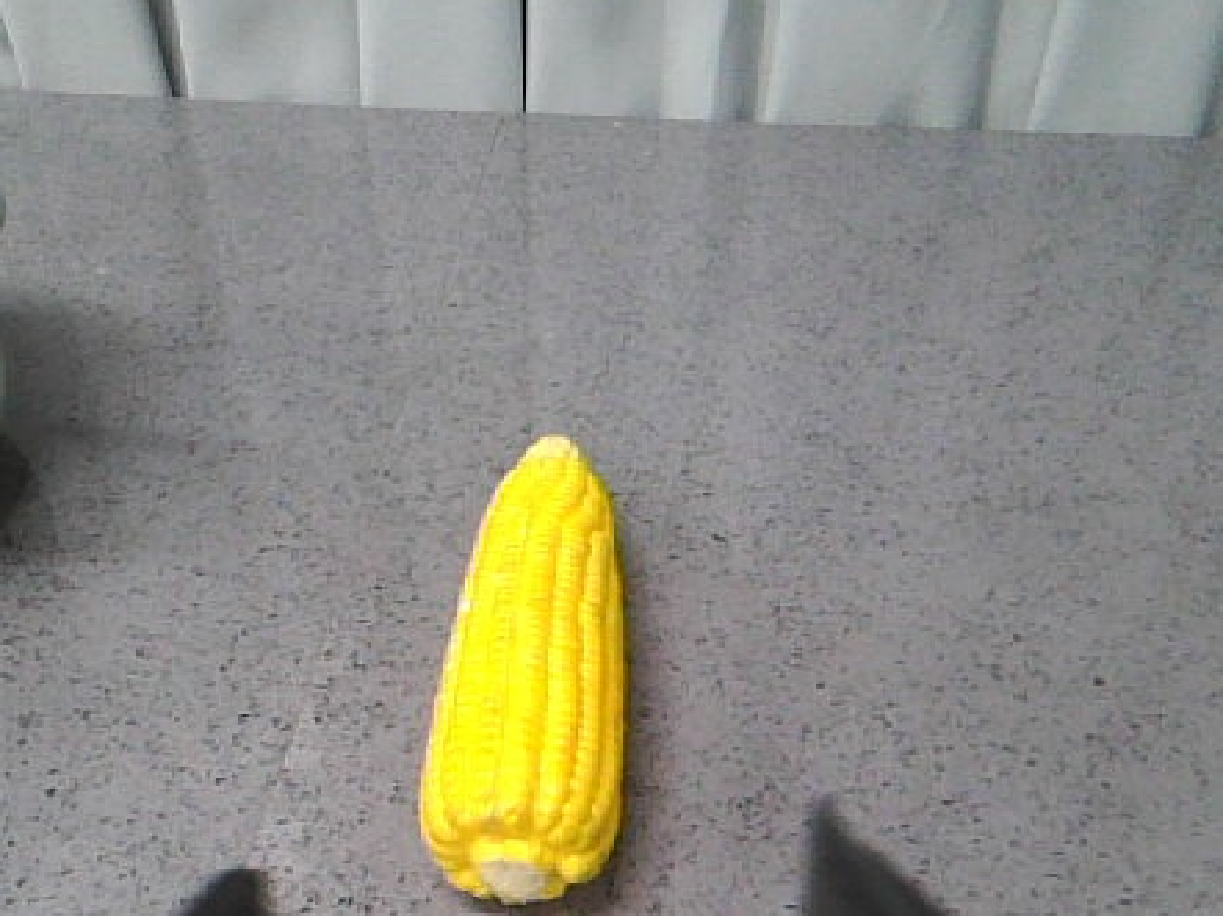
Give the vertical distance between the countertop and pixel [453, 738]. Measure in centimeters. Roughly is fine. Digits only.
4
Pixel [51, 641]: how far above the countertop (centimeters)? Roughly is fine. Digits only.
0
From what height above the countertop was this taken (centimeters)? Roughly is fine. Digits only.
30
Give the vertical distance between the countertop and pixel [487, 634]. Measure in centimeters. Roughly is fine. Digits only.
4
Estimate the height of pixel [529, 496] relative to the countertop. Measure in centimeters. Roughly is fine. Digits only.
4
